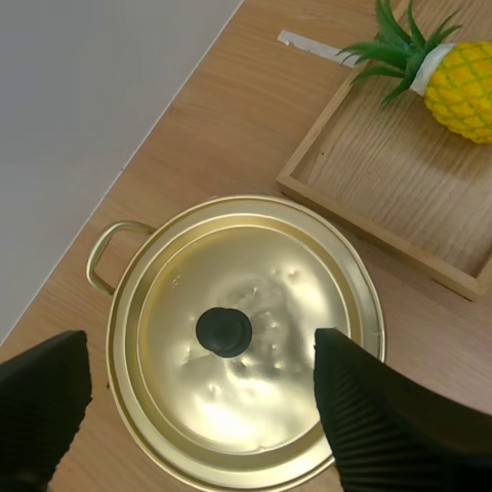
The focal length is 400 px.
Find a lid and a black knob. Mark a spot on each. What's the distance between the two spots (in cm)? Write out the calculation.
Lid: pixel (220, 253), depth ≈ 25.1 cm
Black knob: pixel (222, 330), depth ≈ 20.7 cm
Offset in the image plane ≈ 3.9 cm
Depth offset = 25.1 - 20.7 = 4.4 cm
Total distance = √(offset in the image plane² + depth offset²) = √(3.9² + 4.4²) = 5.9 cm
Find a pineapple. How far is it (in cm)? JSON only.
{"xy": [480, 86], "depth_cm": 23.7}
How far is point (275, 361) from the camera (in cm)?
21.9
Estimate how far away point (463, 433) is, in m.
0.057
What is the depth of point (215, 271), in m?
0.247
